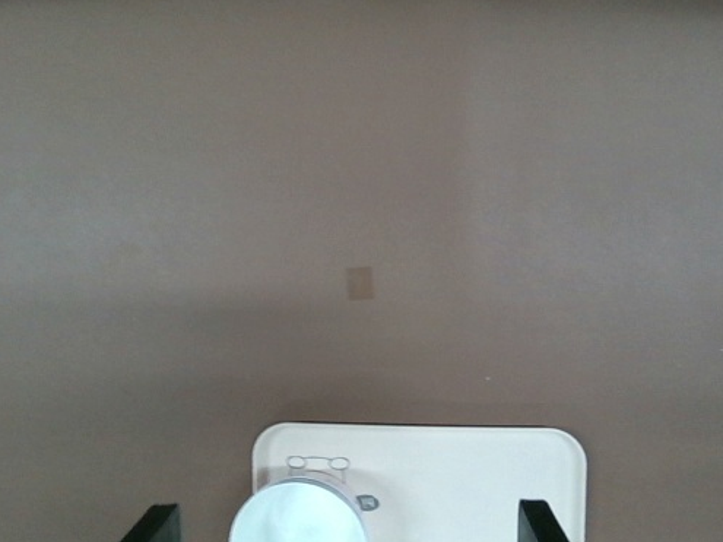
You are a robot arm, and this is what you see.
[INFO] the pale whitish cup at (298,539) depth along approach from fingertips: 13.5 inches.
[INFO] Cam view up-or-down from the tool axis for the pale whitish cup at (298,539): Down.
[INFO] the pale whitish cup at (298,539) lateral side relative to the gripper: Left.
